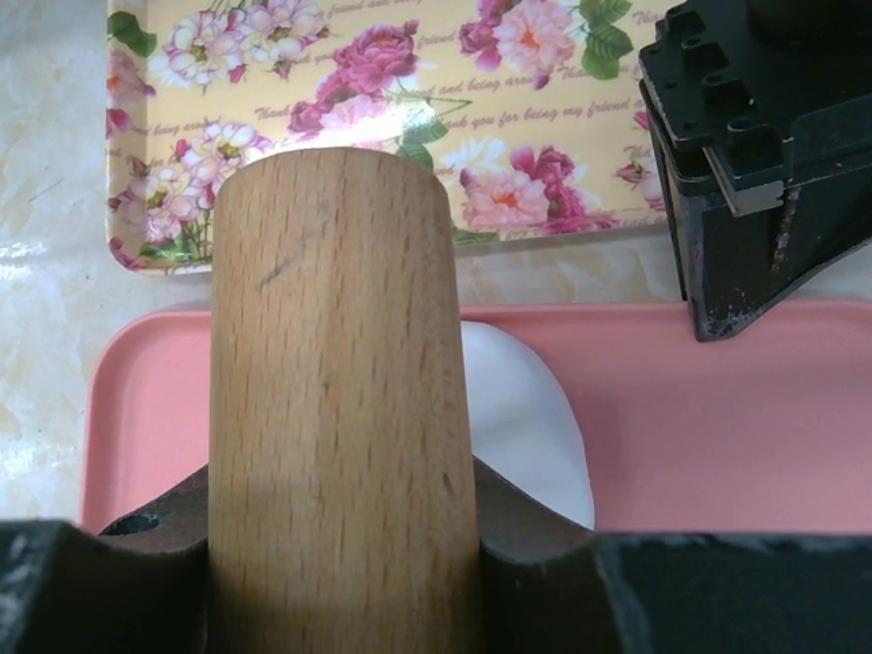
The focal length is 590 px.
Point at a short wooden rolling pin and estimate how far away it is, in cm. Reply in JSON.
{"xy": [342, 517], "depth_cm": 6.4}
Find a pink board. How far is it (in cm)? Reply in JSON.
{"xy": [771, 429], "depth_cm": 20.1}
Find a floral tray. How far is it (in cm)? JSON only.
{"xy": [487, 87], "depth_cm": 23.4}
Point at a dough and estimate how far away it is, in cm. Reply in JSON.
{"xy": [523, 425], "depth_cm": 20.1}
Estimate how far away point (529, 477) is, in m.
0.198
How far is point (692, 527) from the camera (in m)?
0.201
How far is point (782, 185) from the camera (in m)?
0.118
